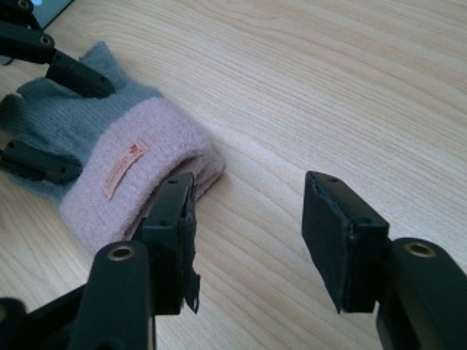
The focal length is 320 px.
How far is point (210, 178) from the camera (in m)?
0.18
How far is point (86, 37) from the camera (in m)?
0.27
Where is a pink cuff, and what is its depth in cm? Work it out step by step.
Position in the image: (153, 146)
Edge pixels: (70, 226), (198, 127)
Size in the image = sqrt((198 - 70)^2 + (226 - 127)^2) = 162 px
Actual size ≈ 8.1 cm
Distance from the camera = focal length * actual size / size in the image = 320 * 8.1 / 162 = 16.0 cm
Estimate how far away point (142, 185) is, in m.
0.14
